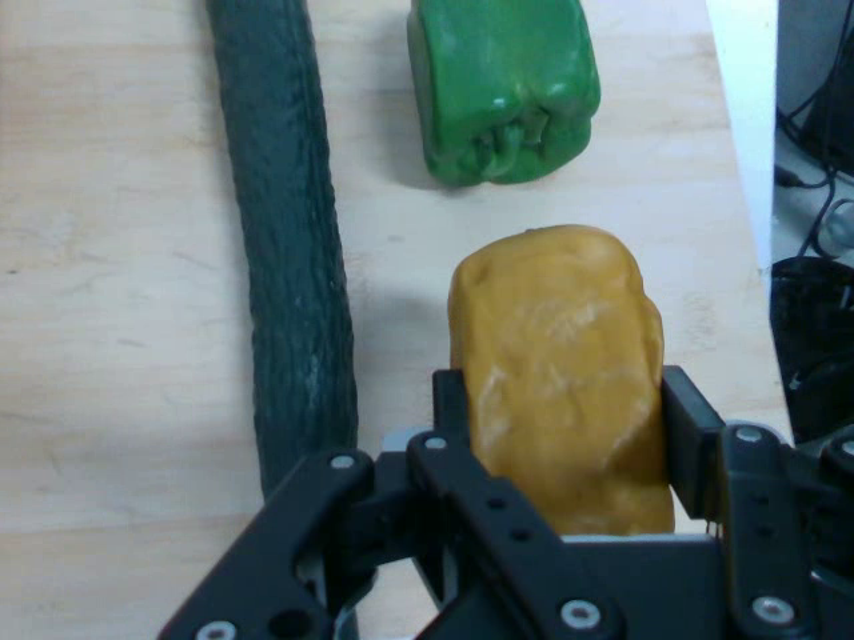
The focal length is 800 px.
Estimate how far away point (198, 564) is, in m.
0.28
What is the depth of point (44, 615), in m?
0.27
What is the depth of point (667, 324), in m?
0.33
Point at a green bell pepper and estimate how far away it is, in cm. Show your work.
Position in the image: (505, 76)
Opposite edges: (416, 94), (597, 83)
Size in pixels = √((597 − 416)² + (94 − 83)²) = 181 px
True size ≈ 6.8 cm
Depth = focal length × true size ÷ size in pixels = 800 × 6.8 ÷ 181 = 30.1 cm
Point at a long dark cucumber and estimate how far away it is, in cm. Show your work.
Position in the image: (262, 36)
Opposite edges: (246, 247), (338, 237)
Size in pixels = √((338 − 246)² + (247 − 237)²) = 93 px
True size ≈ 3.4 cm
Depth = focal length × true size ÷ size in pixels = 800 × 3.4 ÷ 93 = 29.2 cm
